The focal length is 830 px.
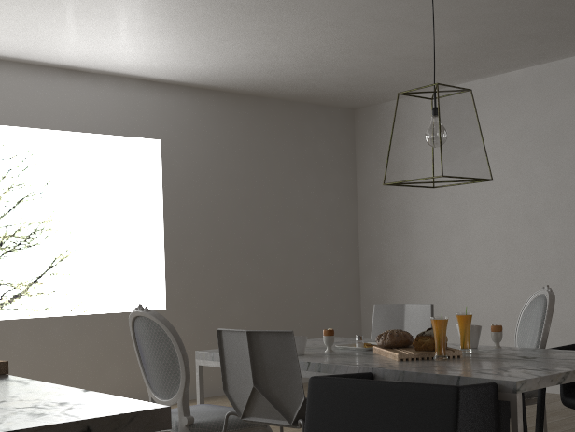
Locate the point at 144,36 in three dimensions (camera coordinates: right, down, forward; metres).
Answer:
(-0.86, -1.07, 5.07)

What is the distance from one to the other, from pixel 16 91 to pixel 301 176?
2469 mm

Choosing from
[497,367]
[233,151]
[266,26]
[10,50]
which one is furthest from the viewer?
[233,151]

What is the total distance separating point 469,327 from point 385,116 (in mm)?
4118

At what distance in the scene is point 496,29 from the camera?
5100 mm

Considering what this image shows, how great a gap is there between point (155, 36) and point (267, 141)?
6.38ft

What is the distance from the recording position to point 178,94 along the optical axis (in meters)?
6.34

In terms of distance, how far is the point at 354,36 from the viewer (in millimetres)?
5180

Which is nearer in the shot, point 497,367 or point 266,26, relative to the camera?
point 497,367

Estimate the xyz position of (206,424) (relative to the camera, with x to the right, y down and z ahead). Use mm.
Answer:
(-308, 792, 3129)

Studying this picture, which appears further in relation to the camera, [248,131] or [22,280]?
[248,131]

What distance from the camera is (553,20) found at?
494 centimetres

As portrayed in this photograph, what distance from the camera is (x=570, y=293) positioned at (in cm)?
576

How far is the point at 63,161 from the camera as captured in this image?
615 cm

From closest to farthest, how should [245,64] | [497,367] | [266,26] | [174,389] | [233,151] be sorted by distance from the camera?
[497,367] < [174,389] < [266,26] < [245,64] < [233,151]

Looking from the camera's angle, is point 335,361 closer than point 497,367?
No

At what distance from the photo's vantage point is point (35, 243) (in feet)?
19.6

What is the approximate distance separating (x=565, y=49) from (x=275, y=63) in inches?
77.2

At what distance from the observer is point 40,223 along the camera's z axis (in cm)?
600

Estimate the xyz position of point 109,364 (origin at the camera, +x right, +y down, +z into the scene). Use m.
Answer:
(-1.25, 1.04, 5.81)

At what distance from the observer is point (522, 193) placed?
20.0 feet

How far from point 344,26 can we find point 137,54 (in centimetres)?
141

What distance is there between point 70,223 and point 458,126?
12.3 ft
